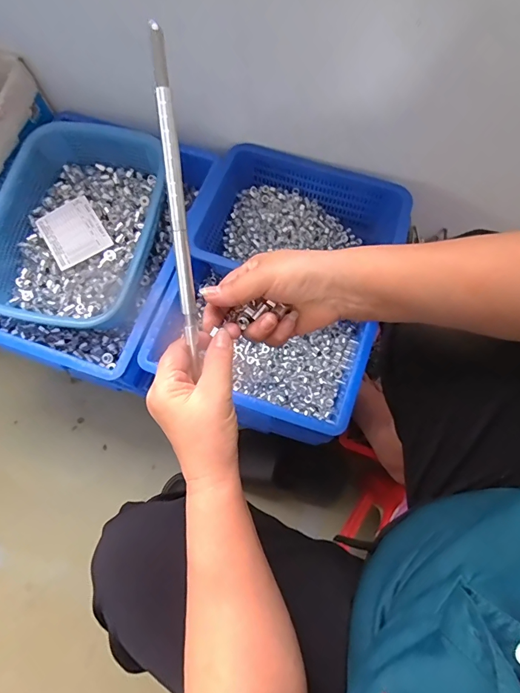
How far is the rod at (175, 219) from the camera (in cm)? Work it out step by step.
Endpoints: (155, 22), (197, 375)
Actual span ≈ 26.3 cm
Apparent span = sqrt((197 - 155)^2 + (375 - 22)^2) = 355 px
Focal length ≈ 400 px
Distance = focal length * actual span / apparent span = 400 * 26.3 / 355 = 29.6 cm
